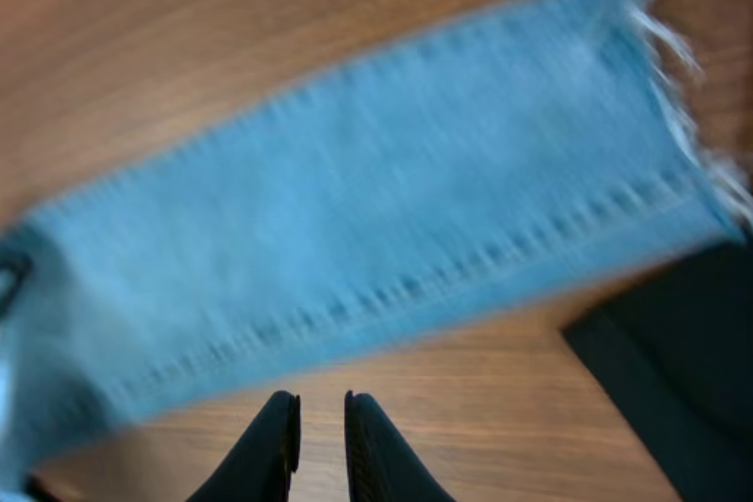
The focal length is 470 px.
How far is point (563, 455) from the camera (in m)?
0.22
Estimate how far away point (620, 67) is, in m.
0.21
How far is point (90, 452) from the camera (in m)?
0.38
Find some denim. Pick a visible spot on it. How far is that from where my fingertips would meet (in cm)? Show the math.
Where the fingertips would meet: pixel (320, 413), depth ≈ 9.5 cm
Denim: pixel (470, 173), depth ≈ 23.7 cm
Ahead = object depth − fingertip depth = 23.7 − 9.5 = 14.2 cm
Right of the fingertips ≈ 7.7 cm
Down from the fingertips ≈ -7.0 cm
Straight-line distance = √(ahead² + right² + down²) = √(14.2² + 7.7² + (-7.0)²) = 17.6 cm
